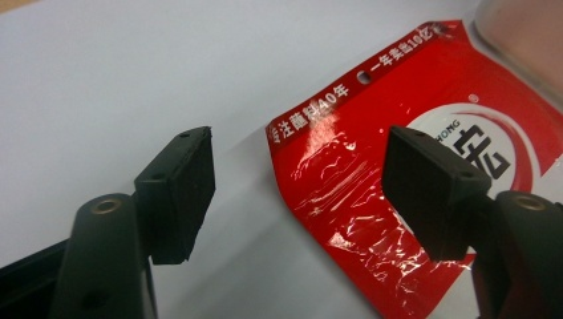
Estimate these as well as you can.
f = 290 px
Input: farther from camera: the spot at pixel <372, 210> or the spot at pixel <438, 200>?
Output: The spot at pixel <372, 210>
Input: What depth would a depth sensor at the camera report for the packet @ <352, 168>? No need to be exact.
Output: 13 cm
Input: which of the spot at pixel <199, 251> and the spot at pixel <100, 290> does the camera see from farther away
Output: The spot at pixel <199, 251>
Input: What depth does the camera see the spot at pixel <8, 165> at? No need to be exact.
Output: 12 cm
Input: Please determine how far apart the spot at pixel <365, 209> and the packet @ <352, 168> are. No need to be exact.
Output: 2 cm
